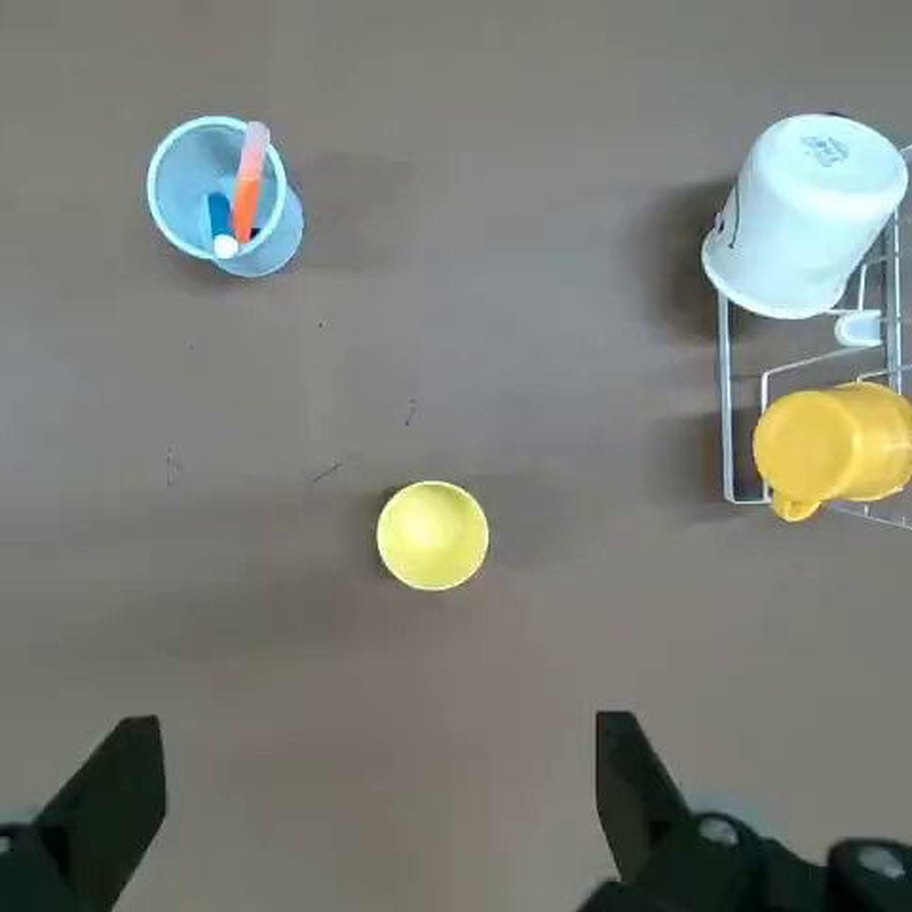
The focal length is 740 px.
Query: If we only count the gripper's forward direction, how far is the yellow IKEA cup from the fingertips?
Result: 40.0 centimetres
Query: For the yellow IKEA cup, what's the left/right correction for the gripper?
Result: Right 1.2 centimetres
